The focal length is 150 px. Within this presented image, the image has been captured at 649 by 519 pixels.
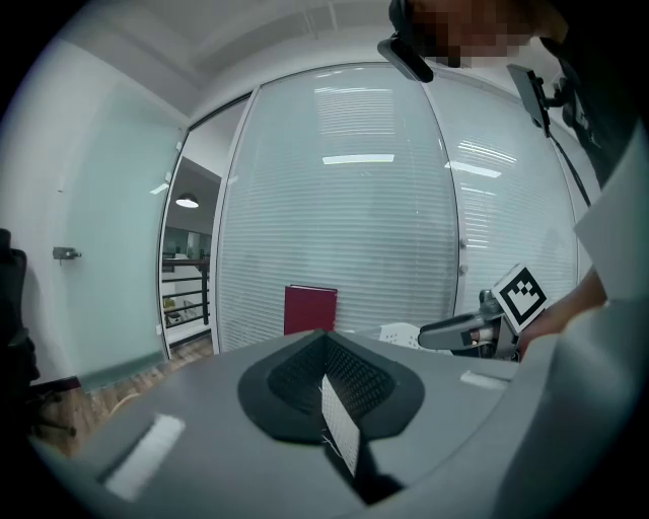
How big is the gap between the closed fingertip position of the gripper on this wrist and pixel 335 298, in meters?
0.400

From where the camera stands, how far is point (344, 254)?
1.948ft

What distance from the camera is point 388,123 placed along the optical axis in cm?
56.1

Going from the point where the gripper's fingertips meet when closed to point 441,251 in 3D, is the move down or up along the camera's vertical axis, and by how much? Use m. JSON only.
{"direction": "up", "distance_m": 0.074}

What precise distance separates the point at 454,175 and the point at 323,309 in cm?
76.7

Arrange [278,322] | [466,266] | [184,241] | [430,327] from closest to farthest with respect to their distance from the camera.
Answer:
[430,327] → [466,266] → [278,322] → [184,241]

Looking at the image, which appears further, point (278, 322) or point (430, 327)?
point (278, 322)

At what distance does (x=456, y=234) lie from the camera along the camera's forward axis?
493 millimetres

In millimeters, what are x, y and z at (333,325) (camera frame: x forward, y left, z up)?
(497, -32, -235)

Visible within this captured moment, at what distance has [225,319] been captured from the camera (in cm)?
71.9

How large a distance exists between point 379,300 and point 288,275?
0.387m

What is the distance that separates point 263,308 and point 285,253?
0.922 ft

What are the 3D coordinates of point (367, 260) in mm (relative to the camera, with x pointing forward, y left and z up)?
(573, -168, -10)

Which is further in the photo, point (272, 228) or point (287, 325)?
point (272, 228)

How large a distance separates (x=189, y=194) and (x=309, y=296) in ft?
8.313

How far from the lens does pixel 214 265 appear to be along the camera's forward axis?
0.721m

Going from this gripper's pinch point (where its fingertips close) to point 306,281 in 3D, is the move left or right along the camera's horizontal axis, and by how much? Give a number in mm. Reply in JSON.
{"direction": "left", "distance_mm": 78}

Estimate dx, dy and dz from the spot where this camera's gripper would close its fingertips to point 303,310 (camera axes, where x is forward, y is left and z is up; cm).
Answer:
(39.4, 7.7, -13.0)

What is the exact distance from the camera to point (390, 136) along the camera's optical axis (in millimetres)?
560

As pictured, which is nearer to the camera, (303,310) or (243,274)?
(303,310)

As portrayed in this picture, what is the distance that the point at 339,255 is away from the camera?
59.8cm

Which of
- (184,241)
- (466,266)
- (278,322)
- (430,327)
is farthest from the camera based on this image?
(184,241)

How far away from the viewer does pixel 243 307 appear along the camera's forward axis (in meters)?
0.692

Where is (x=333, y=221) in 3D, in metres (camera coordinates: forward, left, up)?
(0.608, -0.038, 0.145)

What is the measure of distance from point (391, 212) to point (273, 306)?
643 mm

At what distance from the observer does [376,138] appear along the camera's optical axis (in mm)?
575

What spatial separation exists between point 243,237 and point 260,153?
1.555ft
